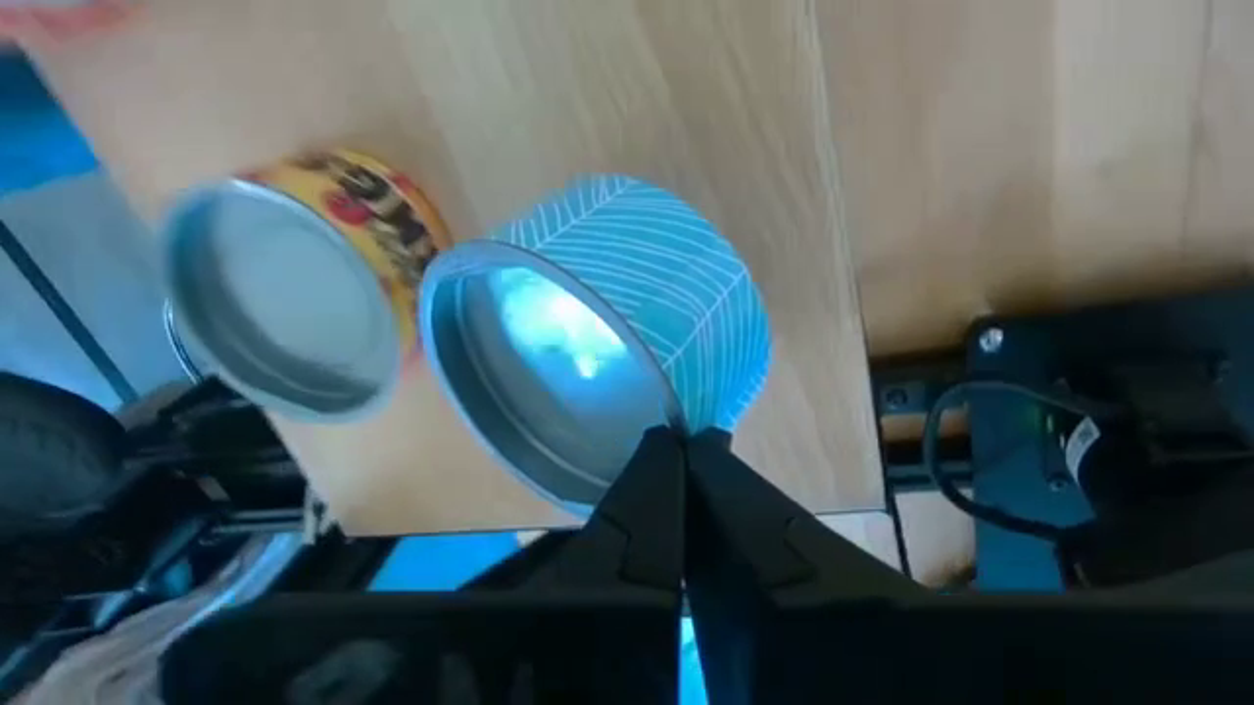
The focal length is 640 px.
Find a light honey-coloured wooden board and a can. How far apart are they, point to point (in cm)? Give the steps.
Light honey-coloured wooden board: pixel (506, 94), depth ~ 14.5 cm
Can: pixel (306, 241), depth ~ 14.5 cm
Offset in the image plane ~ 5.7 cm
Depth offset = 14.5 - 14.5 = 0.0 cm
Total distance = sqrt(offset in the image plane**2 + depth offset**2) = sqrt(5.7**2 + 0.0**2) = 5.7 cm
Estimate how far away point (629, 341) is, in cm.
9.8
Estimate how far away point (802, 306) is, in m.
0.156
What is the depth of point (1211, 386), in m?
0.239
